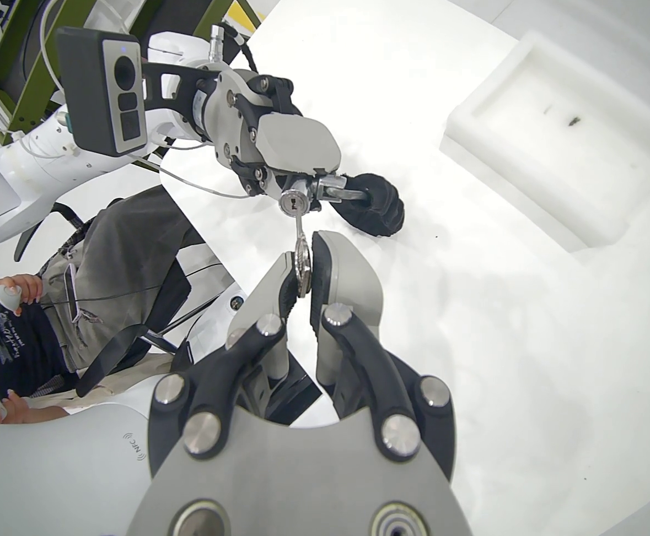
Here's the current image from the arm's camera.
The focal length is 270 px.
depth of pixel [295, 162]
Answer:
15.3 cm
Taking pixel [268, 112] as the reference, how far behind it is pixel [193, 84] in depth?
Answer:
3.8 cm
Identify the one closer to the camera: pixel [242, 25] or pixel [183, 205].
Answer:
pixel [183, 205]
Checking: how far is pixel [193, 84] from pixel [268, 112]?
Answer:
10.1 cm
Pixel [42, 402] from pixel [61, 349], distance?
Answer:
15.0 cm
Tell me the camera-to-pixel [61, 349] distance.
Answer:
64.4 cm
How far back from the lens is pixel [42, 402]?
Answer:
62.1 cm
